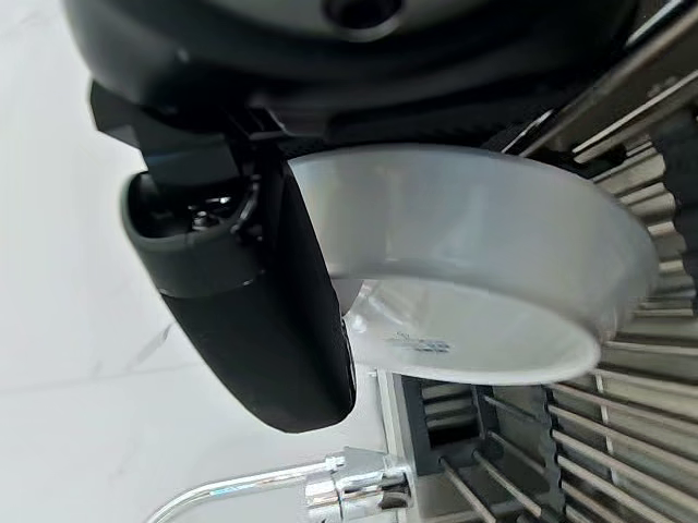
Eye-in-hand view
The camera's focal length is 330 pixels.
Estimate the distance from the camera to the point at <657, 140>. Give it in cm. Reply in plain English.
10.7 centimeters, roughly.
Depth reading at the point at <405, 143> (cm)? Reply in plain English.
The point at <405, 143> sits about 8.0 centimeters away.
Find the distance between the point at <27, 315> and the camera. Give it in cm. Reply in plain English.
I'd estimate 43.2 centimeters.
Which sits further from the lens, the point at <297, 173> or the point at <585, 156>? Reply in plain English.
Looks like the point at <585, 156>.
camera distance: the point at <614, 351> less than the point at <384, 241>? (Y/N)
N
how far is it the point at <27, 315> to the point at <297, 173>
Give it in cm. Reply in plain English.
Estimated: 54.1 centimeters.
